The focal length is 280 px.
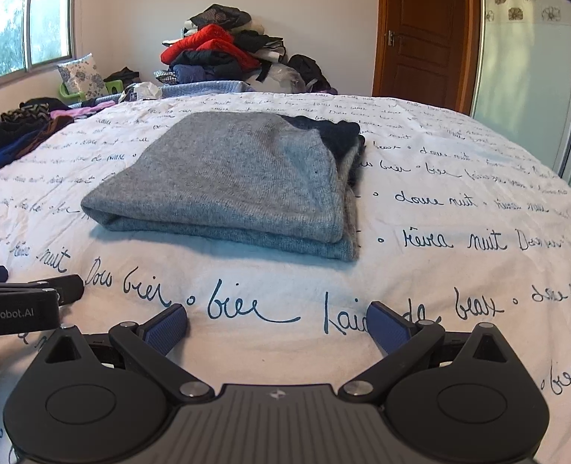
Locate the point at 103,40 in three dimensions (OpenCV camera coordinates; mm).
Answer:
(-1822, -1980, 1869)

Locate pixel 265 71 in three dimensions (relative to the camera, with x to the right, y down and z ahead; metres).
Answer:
(-0.141, -1.184, 1.810)

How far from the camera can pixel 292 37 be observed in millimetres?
1977

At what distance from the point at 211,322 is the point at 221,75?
184.0 centimetres

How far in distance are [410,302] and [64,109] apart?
4.629 ft

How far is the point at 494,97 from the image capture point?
3.095ft

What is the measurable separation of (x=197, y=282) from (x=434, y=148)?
369 millimetres

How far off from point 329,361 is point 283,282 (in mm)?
52

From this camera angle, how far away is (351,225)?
0.18 metres

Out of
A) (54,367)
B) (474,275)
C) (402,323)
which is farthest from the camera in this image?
(474,275)

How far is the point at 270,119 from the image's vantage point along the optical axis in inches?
9.89

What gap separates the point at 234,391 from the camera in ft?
0.18

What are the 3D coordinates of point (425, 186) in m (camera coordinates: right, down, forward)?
(0.143, -0.048, 0.257)

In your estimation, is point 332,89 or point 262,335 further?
point 332,89

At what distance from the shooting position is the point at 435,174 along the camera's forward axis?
0.28 m

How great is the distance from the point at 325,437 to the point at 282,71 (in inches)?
83.99

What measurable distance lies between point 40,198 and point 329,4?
251.1 centimetres

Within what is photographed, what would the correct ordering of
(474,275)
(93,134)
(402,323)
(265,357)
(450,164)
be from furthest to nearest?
(93,134) > (450,164) > (474,275) > (265,357) > (402,323)

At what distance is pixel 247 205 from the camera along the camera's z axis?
0.17 metres

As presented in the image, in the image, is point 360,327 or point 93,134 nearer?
point 360,327

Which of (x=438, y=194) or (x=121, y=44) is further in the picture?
(x=121, y=44)

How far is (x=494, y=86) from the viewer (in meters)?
0.93

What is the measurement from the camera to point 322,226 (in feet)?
0.51
